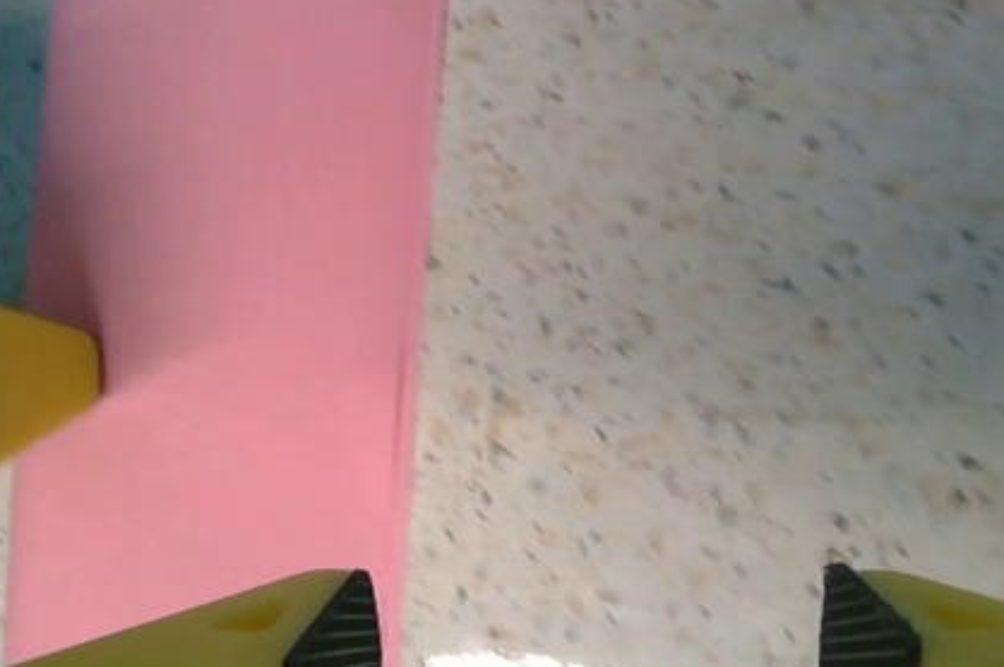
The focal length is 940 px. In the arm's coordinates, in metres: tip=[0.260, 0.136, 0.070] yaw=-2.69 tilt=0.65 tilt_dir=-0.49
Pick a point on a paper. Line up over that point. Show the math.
Paper: pixel (236, 212)
Where the gripper would land: (758, 502)
Offset right in the image ≈ -0.104 m
Offset up in the image ≈ 0.052 m
Image right, in the arm's axes = (cos(yaw), sin(yaw)) = (cos(-2.69), sin(-2.69)) = (-0.900, -0.436)
Image up, in the arm's axes = (-sin(yaw), cos(yaw)) = (0.436, -0.900)
Move = offset right × image right + offset up × image up = -0.104 × (-0.900, -0.436) + 0.052 × (0.436, -0.900) = (0.116, -0.001) m
Target = tip + move = (0.260, 0.136) + (0.116, -0.001) = (0.376, 0.135) m
Distance to move = √(0.116² + (-0.001)²) = 0.116 m
Already lined up (within 0.02 m)? 0.116 ≥ 0.02, so no
